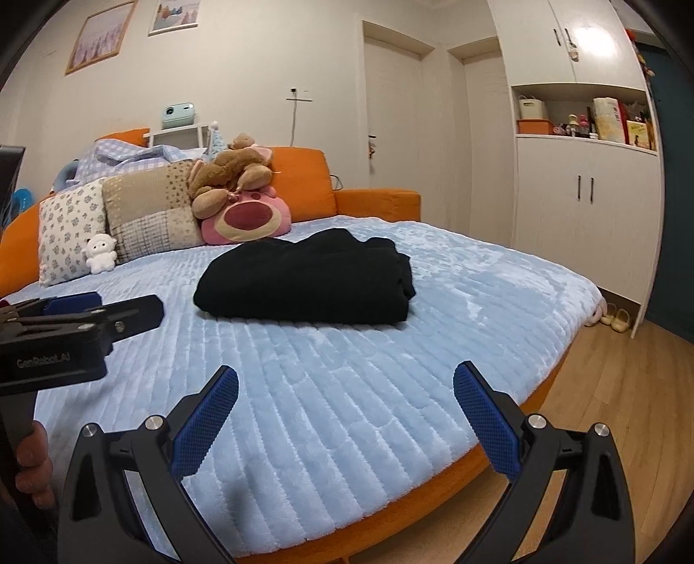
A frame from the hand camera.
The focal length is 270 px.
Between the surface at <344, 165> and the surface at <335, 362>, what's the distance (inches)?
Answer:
65.4 in
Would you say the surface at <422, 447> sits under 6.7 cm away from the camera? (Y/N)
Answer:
N
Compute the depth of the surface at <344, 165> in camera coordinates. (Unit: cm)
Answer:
163.7 cm
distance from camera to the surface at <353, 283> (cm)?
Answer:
27.2 cm
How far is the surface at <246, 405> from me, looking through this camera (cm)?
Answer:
17.4 cm
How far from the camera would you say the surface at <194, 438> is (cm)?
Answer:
6.9 cm
